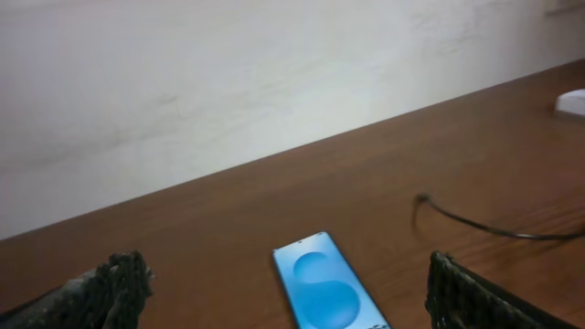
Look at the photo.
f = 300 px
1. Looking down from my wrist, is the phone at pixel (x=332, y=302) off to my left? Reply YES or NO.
NO
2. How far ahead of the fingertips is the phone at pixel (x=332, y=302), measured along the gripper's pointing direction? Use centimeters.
Moving straight along its axis, the tool tip reaches the level of the phone at pixel (x=332, y=302) after 13.0 cm.
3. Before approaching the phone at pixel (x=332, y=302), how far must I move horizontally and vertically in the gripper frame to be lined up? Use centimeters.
The sideways and vertical offset from the gripper's axis to the phone at pixel (x=332, y=302) is 3.9 cm right and 17.6 cm down.
